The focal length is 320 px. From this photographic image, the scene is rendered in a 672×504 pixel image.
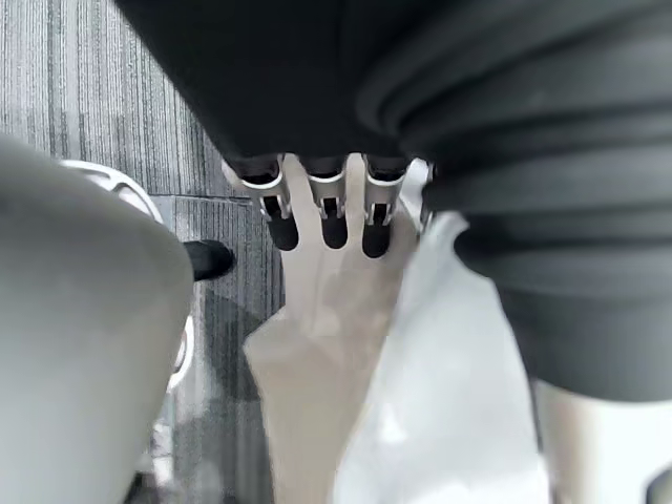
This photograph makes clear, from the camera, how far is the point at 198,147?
530 mm

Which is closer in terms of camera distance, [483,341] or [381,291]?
[483,341]

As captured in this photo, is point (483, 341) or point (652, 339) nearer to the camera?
point (652, 339)

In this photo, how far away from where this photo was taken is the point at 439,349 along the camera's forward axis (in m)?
0.152

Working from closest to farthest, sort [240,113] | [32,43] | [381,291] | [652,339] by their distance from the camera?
[652,339]
[240,113]
[381,291]
[32,43]

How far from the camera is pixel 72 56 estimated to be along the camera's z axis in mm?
498

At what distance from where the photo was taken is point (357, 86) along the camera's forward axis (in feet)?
0.215

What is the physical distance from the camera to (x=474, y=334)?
5.75 inches

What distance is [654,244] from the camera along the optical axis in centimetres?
5.1

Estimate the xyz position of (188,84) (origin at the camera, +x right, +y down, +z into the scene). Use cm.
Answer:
(-3.5, -3.9, 7.1)

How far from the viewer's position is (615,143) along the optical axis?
4.8 cm

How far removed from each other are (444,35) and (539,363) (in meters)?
0.068

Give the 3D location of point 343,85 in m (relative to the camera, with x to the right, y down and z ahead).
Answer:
(0.000, -0.037, 0.067)

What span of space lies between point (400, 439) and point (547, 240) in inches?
5.34

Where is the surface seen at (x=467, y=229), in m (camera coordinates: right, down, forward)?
(0.027, -0.007, 0.071)

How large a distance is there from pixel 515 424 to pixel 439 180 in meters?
0.119

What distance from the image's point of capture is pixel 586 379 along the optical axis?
6.4 cm

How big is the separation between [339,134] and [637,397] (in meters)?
0.086

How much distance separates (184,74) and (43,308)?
0.129m

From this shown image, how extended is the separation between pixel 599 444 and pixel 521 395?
0.066 metres

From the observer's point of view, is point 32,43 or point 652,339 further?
point 32,43

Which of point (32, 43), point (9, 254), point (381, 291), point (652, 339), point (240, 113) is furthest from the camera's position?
point (32, 43)

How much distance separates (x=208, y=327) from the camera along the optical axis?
0.546m
